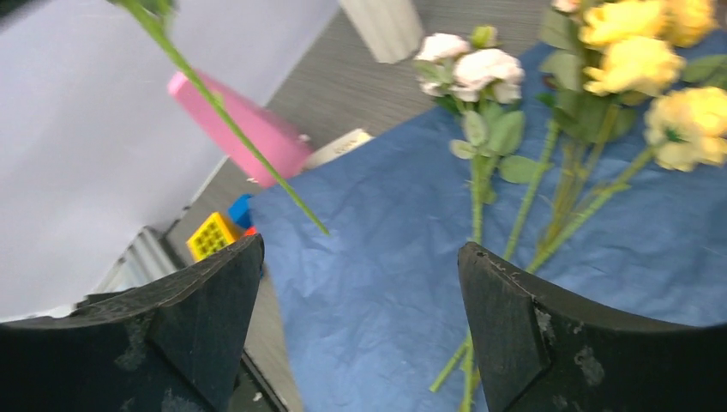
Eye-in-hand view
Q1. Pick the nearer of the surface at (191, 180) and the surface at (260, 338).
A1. the surface at (260, 338)

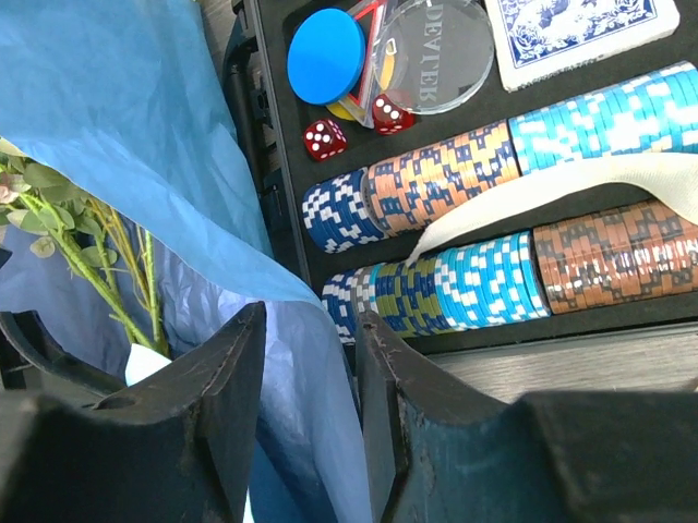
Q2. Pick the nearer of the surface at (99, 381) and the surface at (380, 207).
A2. the surface at (380, 207)

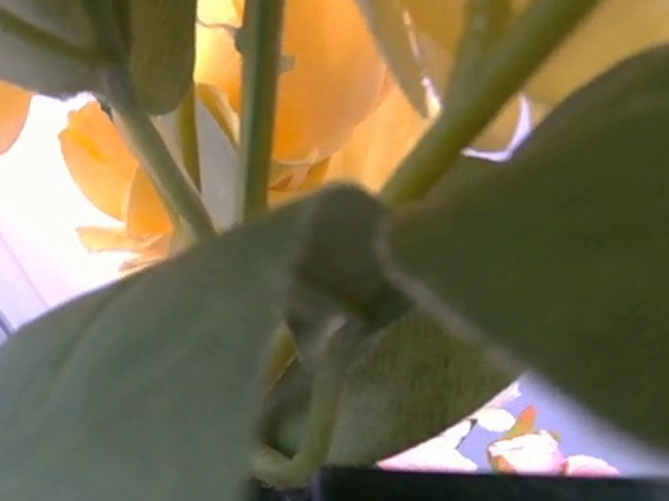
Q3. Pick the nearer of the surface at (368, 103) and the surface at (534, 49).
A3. the surface at (534, 49)

